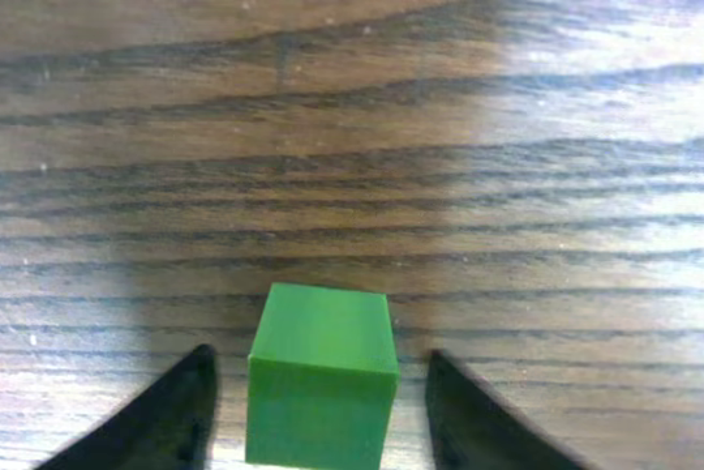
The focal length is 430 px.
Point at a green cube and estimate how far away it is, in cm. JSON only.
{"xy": [322, 358], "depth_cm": 7.6}
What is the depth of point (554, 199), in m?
0.085
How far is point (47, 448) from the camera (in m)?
0.119
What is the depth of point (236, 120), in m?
0.082
